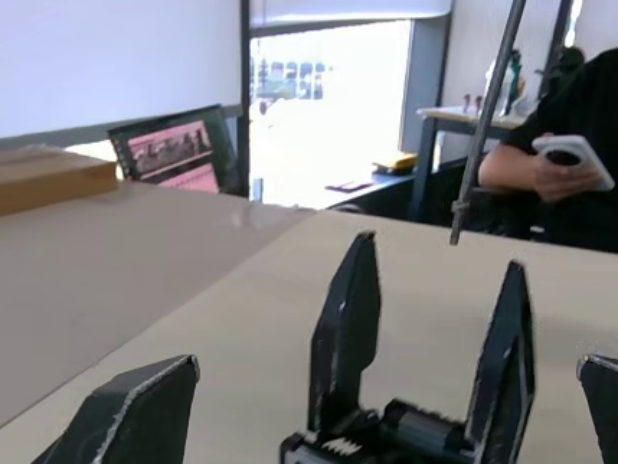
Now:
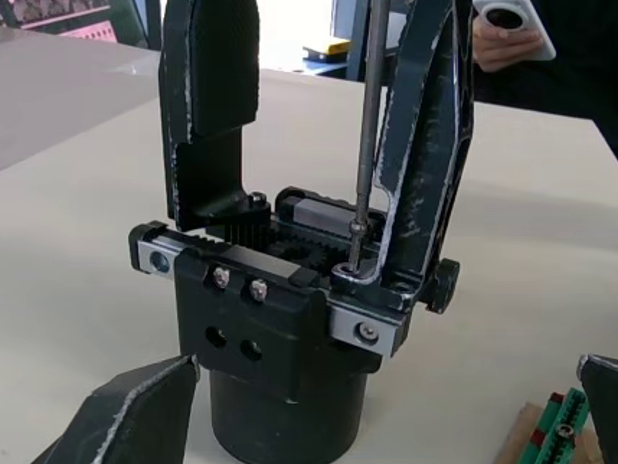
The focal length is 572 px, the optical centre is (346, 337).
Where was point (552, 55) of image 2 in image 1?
[611, 186]
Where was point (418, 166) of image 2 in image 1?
[498, 422]
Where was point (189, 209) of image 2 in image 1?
[326, 430]
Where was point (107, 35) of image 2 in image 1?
[208, 175]
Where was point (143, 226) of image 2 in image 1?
[289, 439]
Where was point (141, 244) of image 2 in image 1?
[289, 454]
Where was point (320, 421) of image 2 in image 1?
out of view
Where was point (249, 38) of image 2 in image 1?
[374, 313]
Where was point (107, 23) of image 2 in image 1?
[209, 165]
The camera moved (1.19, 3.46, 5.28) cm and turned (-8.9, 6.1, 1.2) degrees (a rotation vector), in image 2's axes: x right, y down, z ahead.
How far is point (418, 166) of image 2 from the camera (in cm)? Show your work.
Same point in image 1: (498, 422)
Lens distortion: small
Without the rotation = (498, 422) rotated by (8.9, -6.1, -1.2) degrees = (434, 329)
Disparity in y = 329 - 166 = 163 px
Pixels from centre = 329 - 337 = -8 px
Depth = (focal length * move down - pixels from centre * move ahead) / disparity = (572 * 3.46 - (-8) * 5.28) / 163 = (1979.12 - (-42.24)) / 163 = 2021.36 / 163 = 12.4 cm
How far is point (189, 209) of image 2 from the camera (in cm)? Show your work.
Same point in image 1: (326, 430)
Lens distortion: small
Without the rotation = (326, 430) rotated by (8.9, -6.1, -1.2) degrees = (266, 342)
Disparity in y = 342 - 209 = 133 px
Pixels from centre = 342 - 337 = 5 px
Depth = (focal length * move down - pixels from centre * move ahead) / disparity = (572 * 3.46 - 5 * 5.28) / 133 = (1979.12 - 26.4) / 133 = 1952.72 / 133 = 14.7 cm
